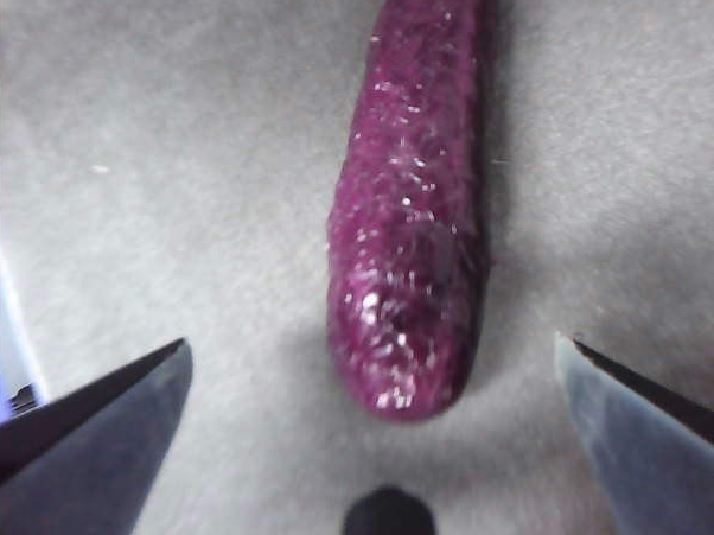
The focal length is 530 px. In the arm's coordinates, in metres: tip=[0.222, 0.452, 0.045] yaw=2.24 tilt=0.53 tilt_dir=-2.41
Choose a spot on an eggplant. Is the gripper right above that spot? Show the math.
Eggplant: at (408, 261)
Going straight down, the gripper lands at: (381, 351)
Offset right in the picture ≈ 0.007 m
Offset up in the picture ≈ 0.023 m
Picture right, in the arm's axes = (cos(yaw), sin(yaw)) = (cos(2.24), sin(2.24)) = (-0.620, 0.784)
Picture up, in the arm's axes = (-sin(yaw), cos(yaw)) = (-0.784, -0.620)
Move = offset right × picture right + offset up × picture up = 0.007 × (-0.620, 0.784) + 0.023 × (-0.784, -0.620) = (-0.022, -0.009) m
New position = tip + move = (0.222, 0.452) + (-0.022, -0.009) = (0.200, 0.443) m
Distance to move = √((-0.022)² + (-0.009)²) = 0.024 m
Lined up (within 0.02 m)? 0.024 ≥ 0.02, so no
